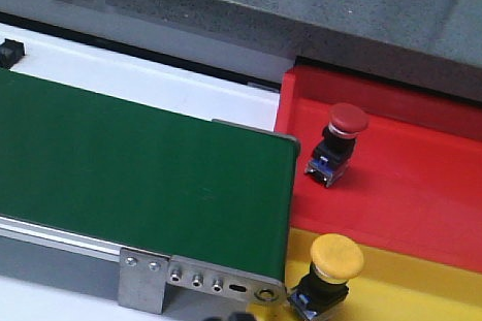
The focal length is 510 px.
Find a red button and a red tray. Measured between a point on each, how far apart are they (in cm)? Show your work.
Red button: pixel (338, 140), depth ≈ 46.8 cm
Red tray: pixel (446, 193), depth ≈ 52.8 cm
Offset across the image ≈ 13.3 cm
Depth offset = 52.8 − 46.8 = 6.0 cm
Total distance = √(offset across the image² + depth offset²) = √(13.3² + 6.0²) = 14.6 cm
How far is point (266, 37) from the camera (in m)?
0.549
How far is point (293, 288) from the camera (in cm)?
39.2
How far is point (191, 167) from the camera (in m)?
0.392
